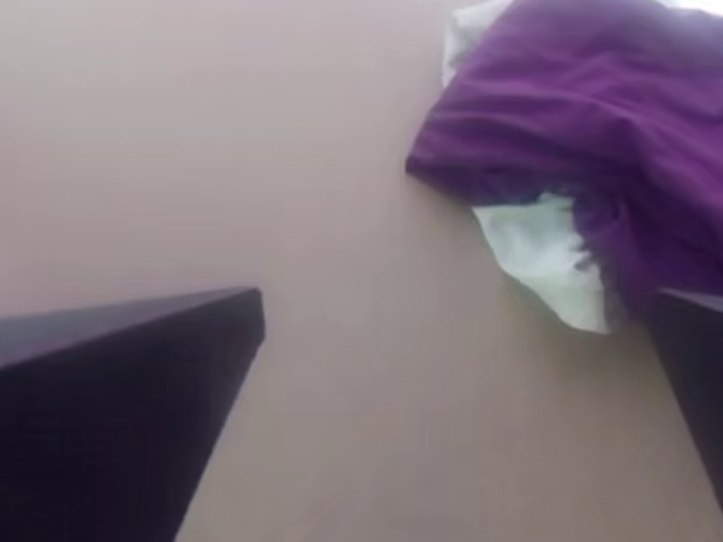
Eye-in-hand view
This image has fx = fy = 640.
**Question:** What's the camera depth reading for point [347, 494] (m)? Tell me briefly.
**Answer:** Seen from the camera, point [347, 494] lies at a depth of 0.315 meters.

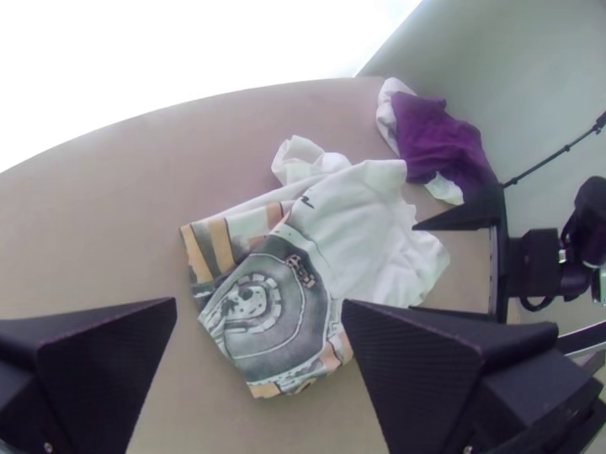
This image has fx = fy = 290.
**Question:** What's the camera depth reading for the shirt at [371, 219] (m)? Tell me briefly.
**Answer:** Seen from the camera, the shirt at [371, 219] lies at a depth of 0.330 meters.

